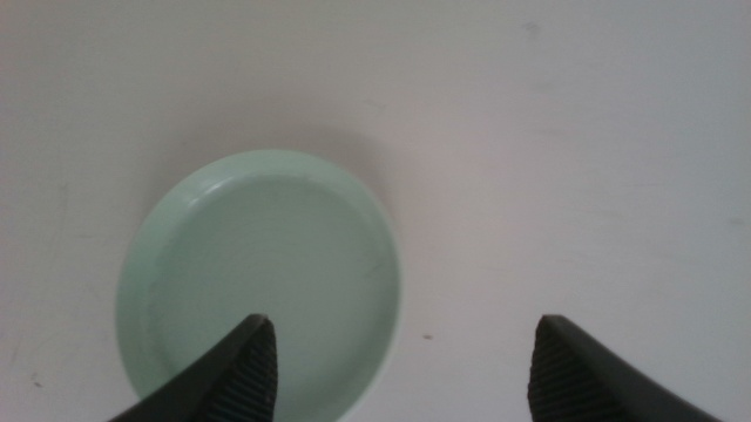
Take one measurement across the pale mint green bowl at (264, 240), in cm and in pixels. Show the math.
Real span ≈ 17.3 cm
Edges: (127, 257), (399, 307)
Span in pixels = √((399 - 127)² + (307 - 257)²) = 277 px
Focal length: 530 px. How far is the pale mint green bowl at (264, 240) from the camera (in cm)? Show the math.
Depth = focal length × real span / span in pixels = 530 × 17.3 / 277 = 33.1 cm
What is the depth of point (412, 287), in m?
0.332
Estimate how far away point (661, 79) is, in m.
0.323
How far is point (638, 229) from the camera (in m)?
0.310
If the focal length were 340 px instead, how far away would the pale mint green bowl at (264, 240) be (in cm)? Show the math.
Depth = focal length × real span / span in pixels = 340 × 17.3 / 277 = 21.2 cm
